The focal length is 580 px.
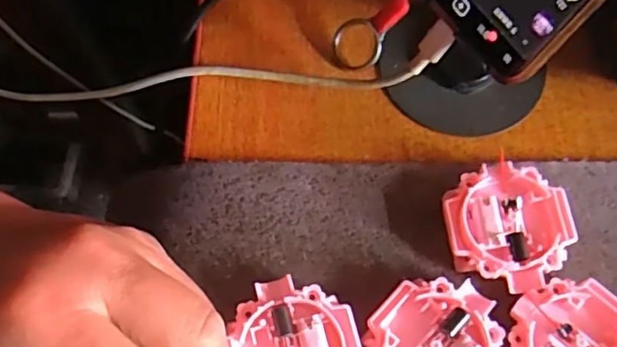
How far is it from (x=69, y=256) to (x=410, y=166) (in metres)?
0.15

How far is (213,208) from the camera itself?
259mm

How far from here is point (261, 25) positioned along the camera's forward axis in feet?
1.00

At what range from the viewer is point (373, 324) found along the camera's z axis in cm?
22.9

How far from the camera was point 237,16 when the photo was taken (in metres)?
0.31

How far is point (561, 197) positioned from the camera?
0.817ft

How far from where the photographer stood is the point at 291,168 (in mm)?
268

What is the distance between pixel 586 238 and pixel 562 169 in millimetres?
34

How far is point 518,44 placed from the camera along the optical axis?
219mm

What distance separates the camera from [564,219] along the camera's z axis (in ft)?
0.80

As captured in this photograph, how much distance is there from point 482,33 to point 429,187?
0.07m

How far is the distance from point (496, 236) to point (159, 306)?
0.454ft

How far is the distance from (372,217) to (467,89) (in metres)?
0.08

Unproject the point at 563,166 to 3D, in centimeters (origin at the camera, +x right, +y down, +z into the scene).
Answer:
(11.8, -0.3, 26.8)

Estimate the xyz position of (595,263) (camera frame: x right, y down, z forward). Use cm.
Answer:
(12.5, 3.9, 25.0)

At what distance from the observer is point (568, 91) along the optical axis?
0.954 feet

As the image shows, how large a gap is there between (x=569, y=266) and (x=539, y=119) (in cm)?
7.6

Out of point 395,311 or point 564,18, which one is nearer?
point 564,18

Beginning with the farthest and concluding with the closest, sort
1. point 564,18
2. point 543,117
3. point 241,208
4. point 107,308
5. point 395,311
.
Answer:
point 543,117
point 241,208
point 395,311
point 564,18
point 107,308

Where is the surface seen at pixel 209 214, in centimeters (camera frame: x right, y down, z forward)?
(-4.4, 1.8, 25.8)

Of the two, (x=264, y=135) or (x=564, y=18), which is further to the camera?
(x=264, y=135)

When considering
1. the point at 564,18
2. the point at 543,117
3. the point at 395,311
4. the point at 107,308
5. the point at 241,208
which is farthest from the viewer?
the point at 543,117

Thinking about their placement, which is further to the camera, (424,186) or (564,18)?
(424,186)
